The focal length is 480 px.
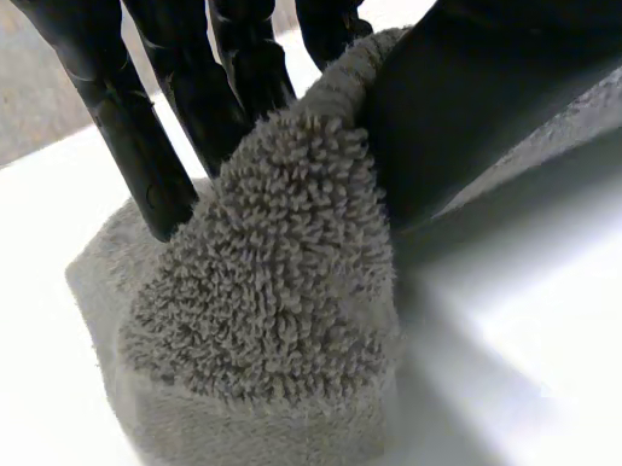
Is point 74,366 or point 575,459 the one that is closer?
point 575,459

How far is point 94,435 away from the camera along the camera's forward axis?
0.860ft

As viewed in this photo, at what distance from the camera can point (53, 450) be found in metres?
0.261

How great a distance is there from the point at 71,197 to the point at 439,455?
0.411 m

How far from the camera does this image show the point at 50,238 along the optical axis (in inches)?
16.60

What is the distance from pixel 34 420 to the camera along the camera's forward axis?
0.278 meters

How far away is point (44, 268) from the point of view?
390mm

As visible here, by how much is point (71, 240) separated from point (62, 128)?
25.5cm

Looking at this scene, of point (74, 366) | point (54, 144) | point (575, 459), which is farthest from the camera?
point (54, 144)

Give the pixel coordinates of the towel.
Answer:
[272,332]

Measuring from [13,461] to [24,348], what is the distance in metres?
0.085

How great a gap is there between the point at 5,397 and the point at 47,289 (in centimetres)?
9.4

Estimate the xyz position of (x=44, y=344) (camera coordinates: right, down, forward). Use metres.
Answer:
(-0.183, 0.077, 0.323)

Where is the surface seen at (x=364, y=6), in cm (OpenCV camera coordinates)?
(7.3, -31.1, 64.5)

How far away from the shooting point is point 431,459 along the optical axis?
228mm

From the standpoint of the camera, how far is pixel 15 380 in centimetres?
30.4

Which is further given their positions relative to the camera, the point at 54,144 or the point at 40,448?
the point at 54,144

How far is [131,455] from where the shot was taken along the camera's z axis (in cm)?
25.1
